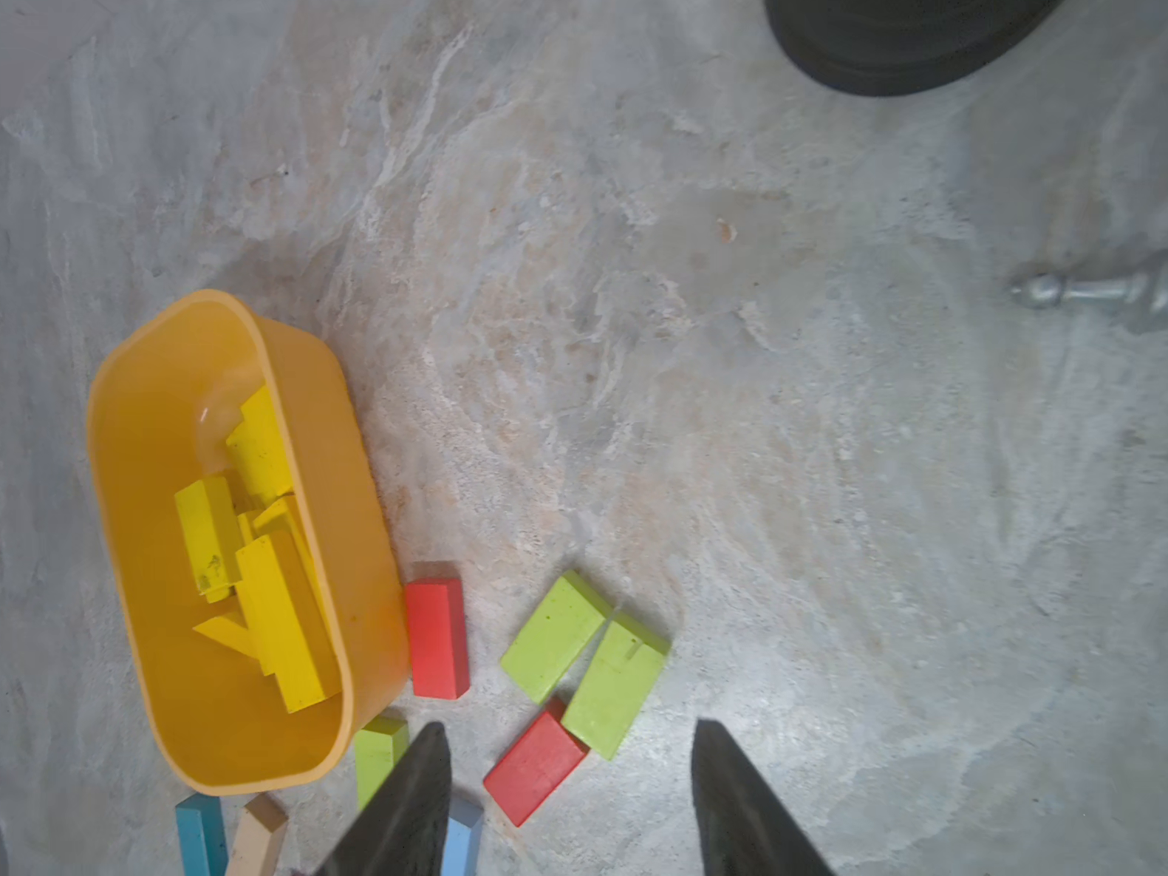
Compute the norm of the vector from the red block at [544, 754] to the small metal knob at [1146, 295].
Approximately 29.9 centimeters.
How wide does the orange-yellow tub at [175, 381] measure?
Just about 16.7 centimeters.
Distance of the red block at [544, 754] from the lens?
The depth is 25.6 centimeters.
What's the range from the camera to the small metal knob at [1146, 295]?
The depth is 16.8 centimeters.
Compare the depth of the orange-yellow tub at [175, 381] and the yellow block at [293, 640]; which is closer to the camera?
The nearer one is the yellow block.
